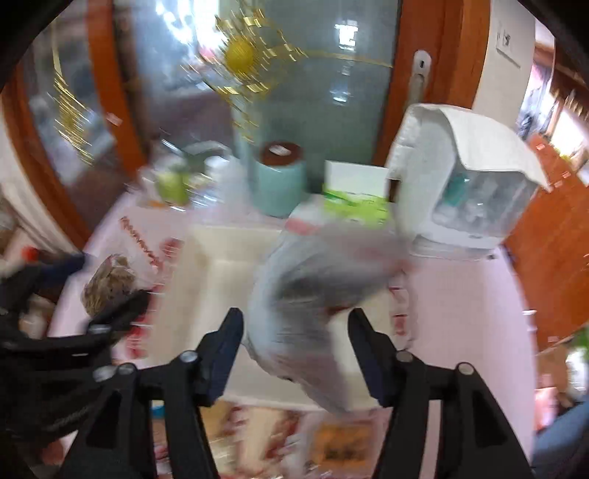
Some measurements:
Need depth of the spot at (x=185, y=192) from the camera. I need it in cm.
46.7
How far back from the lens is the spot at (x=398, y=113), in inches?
14.1
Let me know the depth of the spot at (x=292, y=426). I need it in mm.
228
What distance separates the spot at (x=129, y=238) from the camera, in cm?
43.6
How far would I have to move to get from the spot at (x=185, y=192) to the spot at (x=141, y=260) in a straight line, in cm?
18.6
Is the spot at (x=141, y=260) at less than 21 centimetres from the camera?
no
